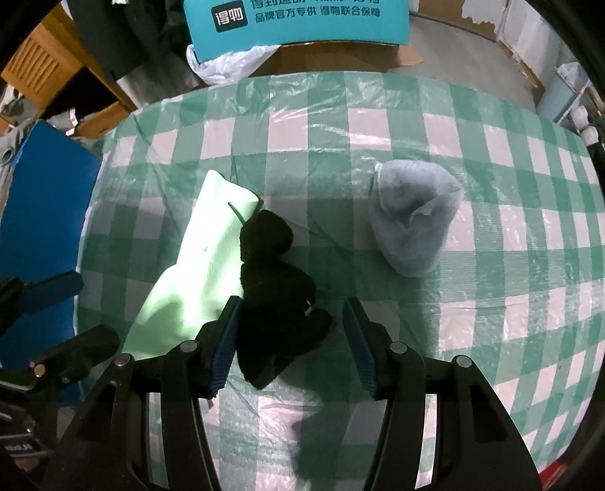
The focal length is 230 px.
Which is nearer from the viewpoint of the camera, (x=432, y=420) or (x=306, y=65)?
(x=432, y=420)

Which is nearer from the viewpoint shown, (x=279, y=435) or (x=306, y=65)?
(x=279, y=435)

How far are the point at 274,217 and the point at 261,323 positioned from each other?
0.060m

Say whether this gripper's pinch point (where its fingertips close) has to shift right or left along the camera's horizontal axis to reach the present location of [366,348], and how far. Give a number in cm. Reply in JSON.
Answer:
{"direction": "right", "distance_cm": 2.7}

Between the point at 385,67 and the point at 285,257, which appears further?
the point at 385,67

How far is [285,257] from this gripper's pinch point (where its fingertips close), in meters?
0.034

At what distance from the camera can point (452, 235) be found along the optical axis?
0.130 meters

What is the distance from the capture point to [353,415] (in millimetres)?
117

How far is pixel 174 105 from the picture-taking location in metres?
0.174

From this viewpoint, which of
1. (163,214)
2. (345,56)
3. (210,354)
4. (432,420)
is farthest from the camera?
(345,56)

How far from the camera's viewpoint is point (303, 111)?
155 mm

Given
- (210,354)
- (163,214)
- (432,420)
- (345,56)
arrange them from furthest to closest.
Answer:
(345,56) > (163,214) > (432,420) > (210,354)

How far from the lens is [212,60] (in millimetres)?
278

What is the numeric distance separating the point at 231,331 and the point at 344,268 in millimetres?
77

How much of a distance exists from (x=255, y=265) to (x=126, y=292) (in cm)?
12.1

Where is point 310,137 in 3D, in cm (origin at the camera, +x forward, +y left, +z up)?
(15.4, -1.2, 7.6)

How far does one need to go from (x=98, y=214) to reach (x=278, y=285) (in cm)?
19.2

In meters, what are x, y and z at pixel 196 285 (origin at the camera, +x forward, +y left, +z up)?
(0.141, 0.063, -0.027)

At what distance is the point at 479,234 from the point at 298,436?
18.6 cm

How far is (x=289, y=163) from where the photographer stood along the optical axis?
0.155 meters

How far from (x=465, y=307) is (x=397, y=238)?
0.252 feet

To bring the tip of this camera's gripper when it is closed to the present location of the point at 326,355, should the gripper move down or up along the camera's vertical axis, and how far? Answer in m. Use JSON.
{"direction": "down", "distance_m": 0.032}

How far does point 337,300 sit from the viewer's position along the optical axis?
0.137 m

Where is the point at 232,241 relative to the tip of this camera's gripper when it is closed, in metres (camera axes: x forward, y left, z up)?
(0.016, 0.039, 0.038)

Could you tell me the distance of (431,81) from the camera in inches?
5.08

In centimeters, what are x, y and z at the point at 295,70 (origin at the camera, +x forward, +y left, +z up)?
(32.7, -0.6, 30.4)

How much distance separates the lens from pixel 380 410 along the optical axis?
0.376 ft
